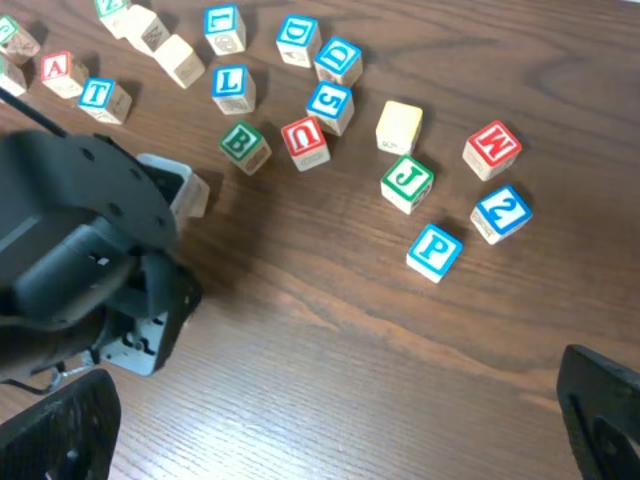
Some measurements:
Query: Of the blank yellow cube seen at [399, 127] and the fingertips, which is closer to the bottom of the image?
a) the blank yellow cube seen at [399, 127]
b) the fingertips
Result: b) the fingertips
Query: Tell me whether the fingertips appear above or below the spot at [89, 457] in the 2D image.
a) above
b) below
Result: a) above
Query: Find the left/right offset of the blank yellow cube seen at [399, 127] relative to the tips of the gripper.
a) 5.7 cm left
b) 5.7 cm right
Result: b) 5.7 cm right
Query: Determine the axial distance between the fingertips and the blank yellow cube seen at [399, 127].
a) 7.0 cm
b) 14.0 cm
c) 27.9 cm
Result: c) 27.9 cm
